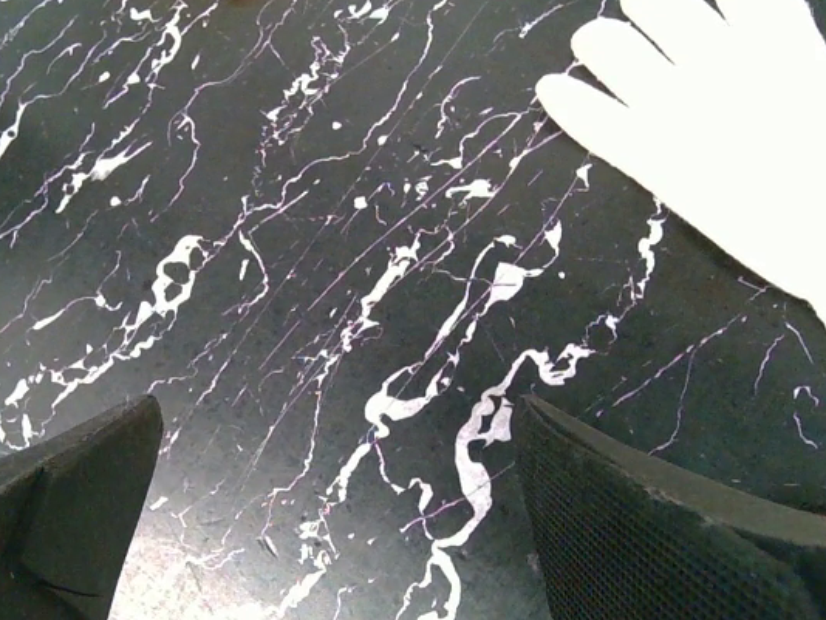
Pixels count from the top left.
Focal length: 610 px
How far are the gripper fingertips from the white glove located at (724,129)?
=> 22.4 cm
